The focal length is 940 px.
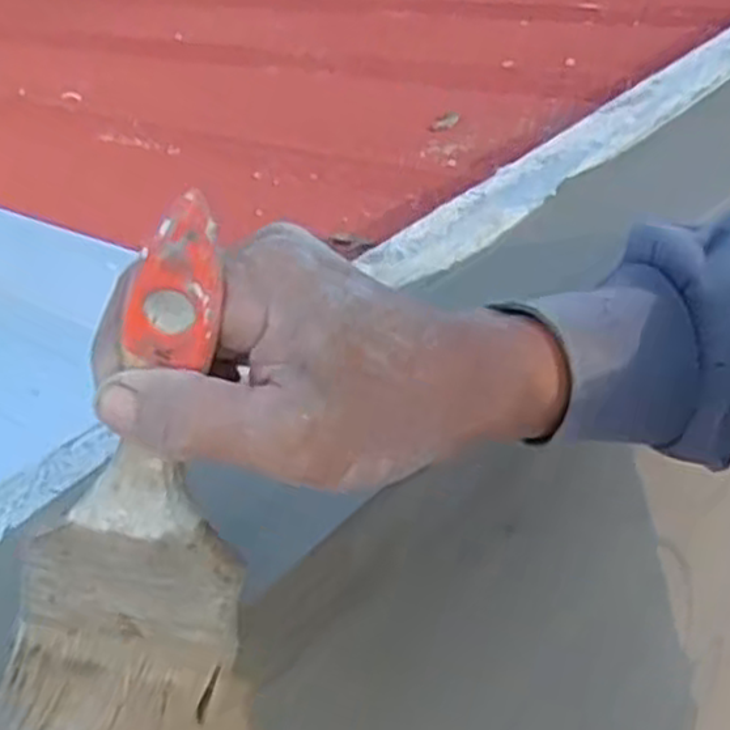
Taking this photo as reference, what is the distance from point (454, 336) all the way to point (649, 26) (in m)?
1.04

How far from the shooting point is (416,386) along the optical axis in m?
0.28

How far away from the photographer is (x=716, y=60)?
82.6 centimetres

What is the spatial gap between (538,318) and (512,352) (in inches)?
0.61

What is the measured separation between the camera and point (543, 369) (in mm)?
292

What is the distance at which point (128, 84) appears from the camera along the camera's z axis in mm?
1383

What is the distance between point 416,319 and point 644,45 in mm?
1039

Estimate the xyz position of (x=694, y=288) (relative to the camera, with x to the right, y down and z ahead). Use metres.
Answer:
(0.103, -0.024, 0.293)

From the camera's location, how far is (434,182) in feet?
2.75

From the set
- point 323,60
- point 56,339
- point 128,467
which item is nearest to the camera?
point 128,467

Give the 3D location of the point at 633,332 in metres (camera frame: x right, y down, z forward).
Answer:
(0.084, -0.010, 0.294)

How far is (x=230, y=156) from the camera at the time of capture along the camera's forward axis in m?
0.98

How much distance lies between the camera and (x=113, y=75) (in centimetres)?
138.7

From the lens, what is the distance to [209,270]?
25.1 centimetres

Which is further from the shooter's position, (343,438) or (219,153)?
(219,153)

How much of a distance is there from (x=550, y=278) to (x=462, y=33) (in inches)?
33.10

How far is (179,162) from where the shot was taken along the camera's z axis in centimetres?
100.9

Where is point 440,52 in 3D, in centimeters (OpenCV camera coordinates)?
(10.8, -44.8, 133.9)

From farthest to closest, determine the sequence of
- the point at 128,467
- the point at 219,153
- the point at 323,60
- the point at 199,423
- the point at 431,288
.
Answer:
the point at 323,60, the point at 219,153, the point at 431,288, the point at 128,467, the point at 199,423

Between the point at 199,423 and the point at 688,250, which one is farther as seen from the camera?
the point at 688,250

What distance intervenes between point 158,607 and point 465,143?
0.70 metres

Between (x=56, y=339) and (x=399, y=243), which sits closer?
(x=399, y=243)

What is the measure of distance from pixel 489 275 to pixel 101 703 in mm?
352
